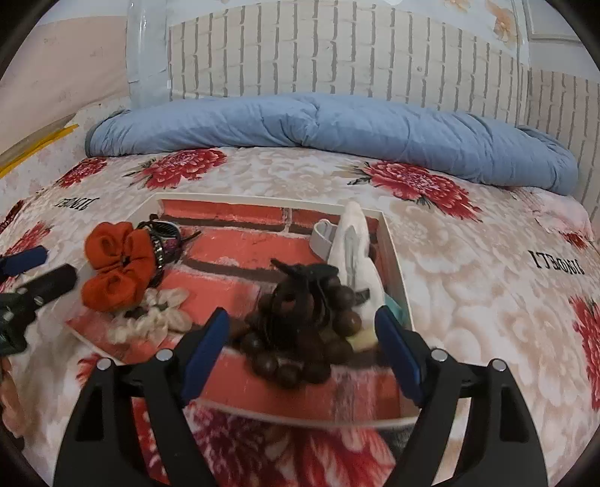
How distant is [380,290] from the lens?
0.17 metres

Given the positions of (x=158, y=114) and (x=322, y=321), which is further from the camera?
(x=158, y=114)

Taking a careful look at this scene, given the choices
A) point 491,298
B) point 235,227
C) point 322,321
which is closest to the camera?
point 322,321

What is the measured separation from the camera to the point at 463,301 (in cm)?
19.8

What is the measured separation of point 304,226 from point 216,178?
0.786 ft

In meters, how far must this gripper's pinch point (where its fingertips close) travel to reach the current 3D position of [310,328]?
0.03

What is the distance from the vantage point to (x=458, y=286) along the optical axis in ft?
0.70

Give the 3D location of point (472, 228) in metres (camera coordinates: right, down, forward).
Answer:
(0.289, -0.030, 0.309)

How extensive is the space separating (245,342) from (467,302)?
8.79 inches

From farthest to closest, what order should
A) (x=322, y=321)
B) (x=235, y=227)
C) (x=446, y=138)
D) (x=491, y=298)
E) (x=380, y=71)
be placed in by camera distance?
(x=380, y=71), (x=446, y=138), (x=235, y=227), (x=491, y=298), (x=322, y=321)

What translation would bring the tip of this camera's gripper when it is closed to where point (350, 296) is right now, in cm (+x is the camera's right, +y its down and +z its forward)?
(3.3, -0.2, 2.2)

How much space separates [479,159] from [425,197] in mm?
308

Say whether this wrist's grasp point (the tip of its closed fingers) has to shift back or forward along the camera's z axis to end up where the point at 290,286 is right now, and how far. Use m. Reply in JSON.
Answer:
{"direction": "forward", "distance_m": 0.026}

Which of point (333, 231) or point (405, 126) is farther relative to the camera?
point (405, 126)

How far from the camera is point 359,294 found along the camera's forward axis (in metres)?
0.17

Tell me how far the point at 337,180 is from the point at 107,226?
38.1 centimetres

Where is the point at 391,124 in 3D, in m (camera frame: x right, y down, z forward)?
(0.238, -0.318, 0.513)

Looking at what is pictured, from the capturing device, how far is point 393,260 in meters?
0.22

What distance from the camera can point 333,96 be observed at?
0.61 meters

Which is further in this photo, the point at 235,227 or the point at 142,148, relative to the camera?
the point at 142,148

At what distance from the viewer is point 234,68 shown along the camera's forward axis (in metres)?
0.78

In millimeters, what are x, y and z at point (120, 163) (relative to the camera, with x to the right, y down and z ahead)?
(-625, -286, 582)

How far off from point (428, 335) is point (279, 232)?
8.01 inches

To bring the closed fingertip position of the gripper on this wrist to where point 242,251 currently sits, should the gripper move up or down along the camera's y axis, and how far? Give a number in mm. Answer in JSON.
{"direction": "up", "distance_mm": 30}

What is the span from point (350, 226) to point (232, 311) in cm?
12.9

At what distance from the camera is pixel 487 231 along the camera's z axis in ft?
1.01

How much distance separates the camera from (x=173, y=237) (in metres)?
0.24
